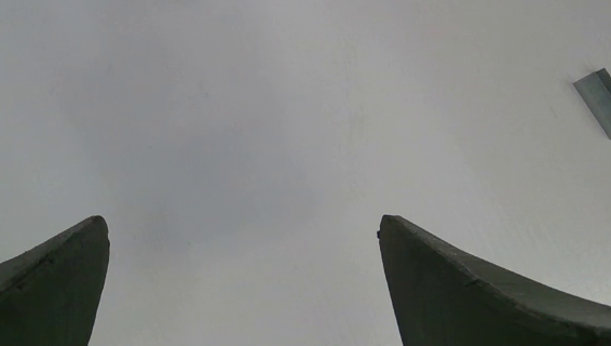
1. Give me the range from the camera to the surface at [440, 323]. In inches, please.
4.2 in
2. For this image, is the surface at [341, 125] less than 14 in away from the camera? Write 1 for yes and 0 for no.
1
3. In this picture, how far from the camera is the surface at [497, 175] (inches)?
10.0 in
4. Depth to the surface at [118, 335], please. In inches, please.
9.9 in
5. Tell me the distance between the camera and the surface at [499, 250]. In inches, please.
9.9 in
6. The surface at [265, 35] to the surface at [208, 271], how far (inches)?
5.4 in
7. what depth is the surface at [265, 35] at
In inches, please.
10.4 in
